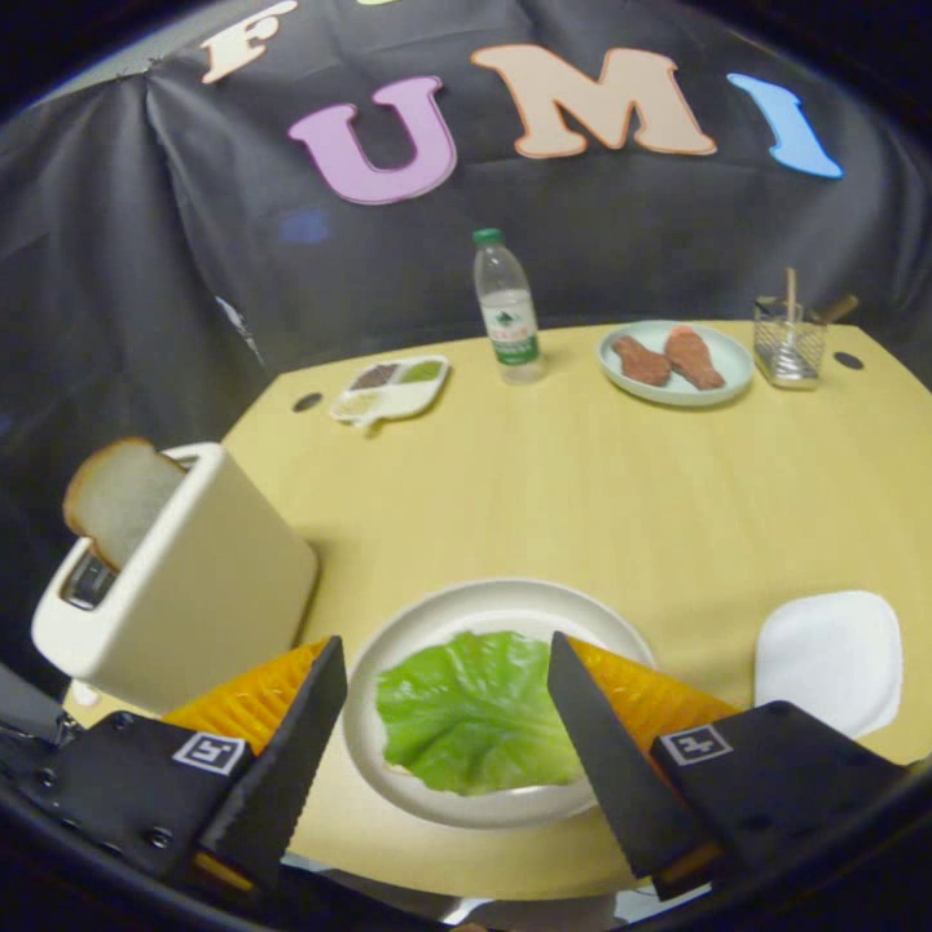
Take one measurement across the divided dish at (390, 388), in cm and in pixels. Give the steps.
True span ≈ 17.4 cm
Edge pixels: (330, 406), (446, 378)
Span in pixels = √((446 − 330)² + (406 − 378)²) = 119 px
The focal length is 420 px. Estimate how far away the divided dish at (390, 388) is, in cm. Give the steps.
Distance = focal length × true span ÷ span in pixels = 420 × 17.4 ÷ 119 = 61.4 cm
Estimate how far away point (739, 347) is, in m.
0.473
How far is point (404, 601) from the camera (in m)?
0.332
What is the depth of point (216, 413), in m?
0.858
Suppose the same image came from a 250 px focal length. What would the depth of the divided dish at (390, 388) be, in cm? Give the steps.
Distance = focal length × true span ÷ span in pixels = 250 × 17.4 ÷ 119 = 36.6 cm
